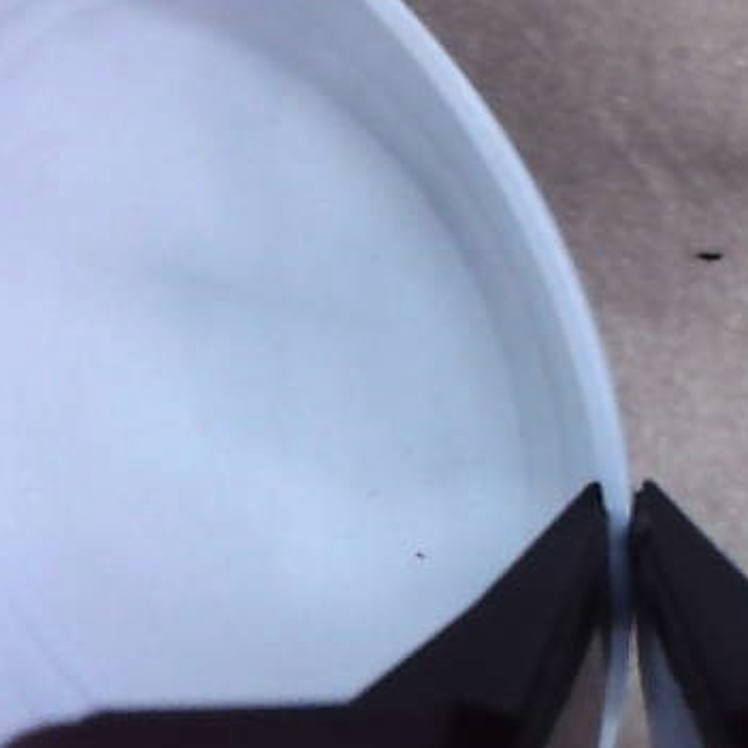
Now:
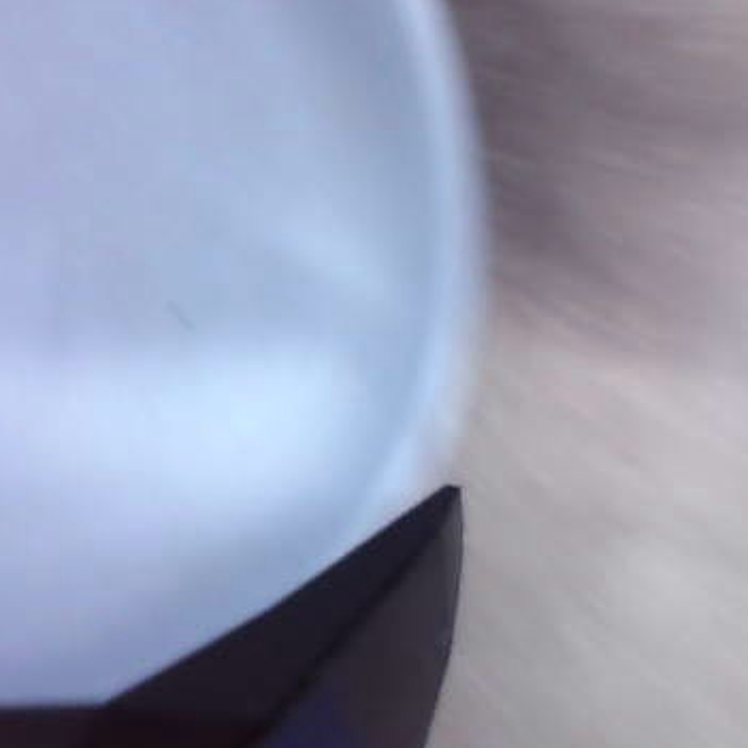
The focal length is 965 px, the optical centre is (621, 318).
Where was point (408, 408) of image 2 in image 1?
hidden
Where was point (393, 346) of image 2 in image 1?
hidden
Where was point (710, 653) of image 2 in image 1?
out of view
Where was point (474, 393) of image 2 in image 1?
out of view
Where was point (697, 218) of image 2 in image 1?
out of view
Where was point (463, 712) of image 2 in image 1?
out of view
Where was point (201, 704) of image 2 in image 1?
on the gripper
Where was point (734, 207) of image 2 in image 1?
out of view
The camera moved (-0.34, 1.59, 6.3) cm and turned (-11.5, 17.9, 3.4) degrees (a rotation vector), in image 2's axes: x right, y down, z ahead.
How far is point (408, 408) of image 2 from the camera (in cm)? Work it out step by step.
Same point in image 1: hidden, so can't triangulate
Depth ≈ 16.8 cm
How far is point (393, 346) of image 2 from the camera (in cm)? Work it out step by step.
Same point in image 1: hidden, so can't triangulate
Depth ≈ 16.6 cm
